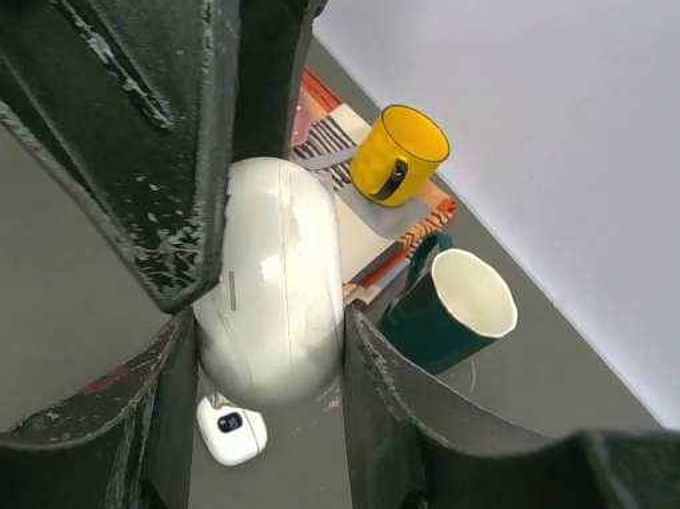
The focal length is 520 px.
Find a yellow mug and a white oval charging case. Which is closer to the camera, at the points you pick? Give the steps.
Yellow mug: at (398, 153), depth ≈ 55.2 cm
White oval charging case: at (272, 280), depth ≈ 12.6 cm
Depths: 12.6 < 55.2
Answer: white oval charging case
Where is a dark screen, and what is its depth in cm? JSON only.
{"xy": [230, 427], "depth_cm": 37.0}
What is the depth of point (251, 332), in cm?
12.7
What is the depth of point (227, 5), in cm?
9.4
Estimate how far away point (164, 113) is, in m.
0.097
